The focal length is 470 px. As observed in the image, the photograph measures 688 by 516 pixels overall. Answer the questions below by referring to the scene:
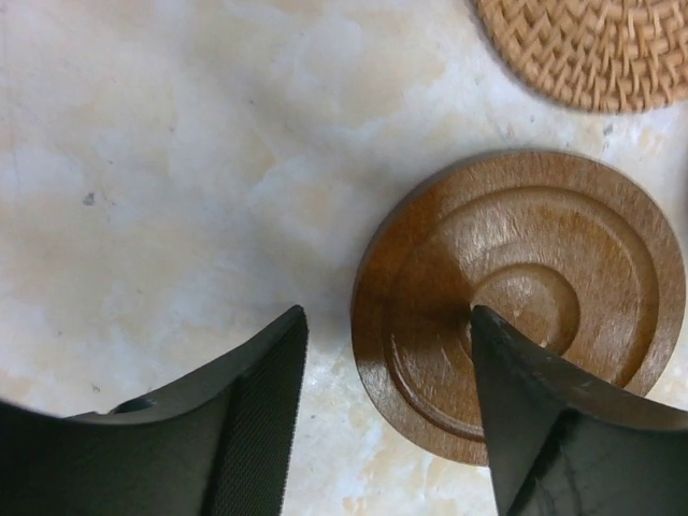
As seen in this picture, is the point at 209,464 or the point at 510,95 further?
the point at 510,95

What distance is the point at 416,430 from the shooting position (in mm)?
157

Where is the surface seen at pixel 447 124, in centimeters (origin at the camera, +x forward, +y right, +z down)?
(13.8, 3.2, -4.1)

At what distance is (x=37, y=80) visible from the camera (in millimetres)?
136

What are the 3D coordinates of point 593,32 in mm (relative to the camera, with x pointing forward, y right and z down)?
(126, 72, -65)

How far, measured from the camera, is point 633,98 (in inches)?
5.14

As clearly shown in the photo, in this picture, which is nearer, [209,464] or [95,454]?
[95,454]

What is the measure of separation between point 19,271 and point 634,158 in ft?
0.644

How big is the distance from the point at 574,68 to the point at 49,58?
14.7 cm

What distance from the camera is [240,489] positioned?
0.082 m

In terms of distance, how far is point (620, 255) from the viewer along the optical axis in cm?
13.9

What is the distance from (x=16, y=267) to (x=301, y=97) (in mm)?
102

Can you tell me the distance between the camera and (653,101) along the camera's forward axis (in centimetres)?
13.1

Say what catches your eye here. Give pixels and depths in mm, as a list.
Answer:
- wooden coaster (561, 270): 142 mm
- desk (141, 161): 142 mm
- woven coaster (626, 44): 126 mm

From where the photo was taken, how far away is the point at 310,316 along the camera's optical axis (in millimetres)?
156

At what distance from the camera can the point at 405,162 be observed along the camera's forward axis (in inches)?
5.57

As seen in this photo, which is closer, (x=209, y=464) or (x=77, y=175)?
(x=209, y=464)
